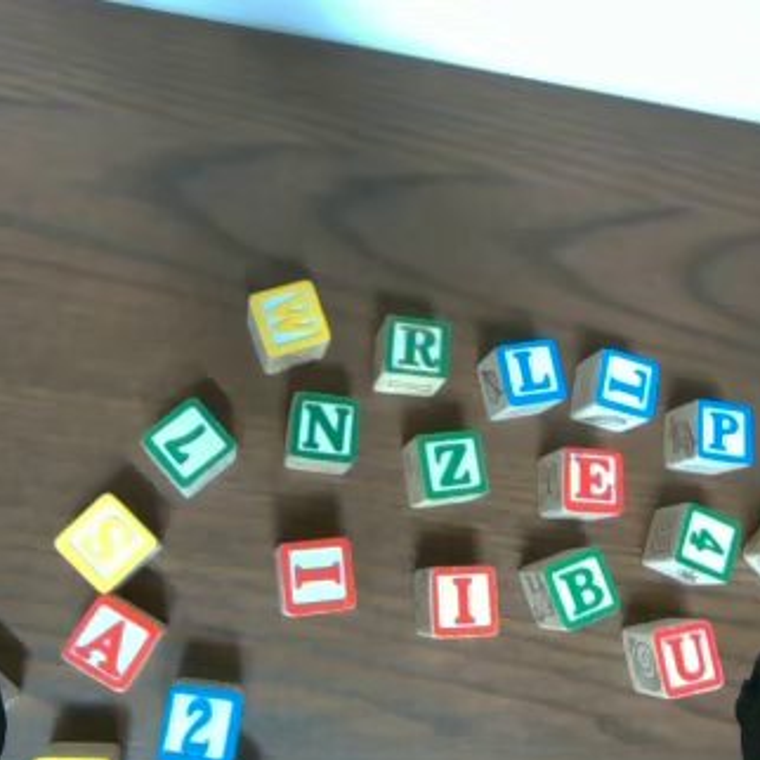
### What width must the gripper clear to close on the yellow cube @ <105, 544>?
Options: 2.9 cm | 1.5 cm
2.9 cm

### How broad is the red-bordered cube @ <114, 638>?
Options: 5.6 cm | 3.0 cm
3.0 cm

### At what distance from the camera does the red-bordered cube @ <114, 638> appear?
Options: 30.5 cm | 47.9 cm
30.5 cm

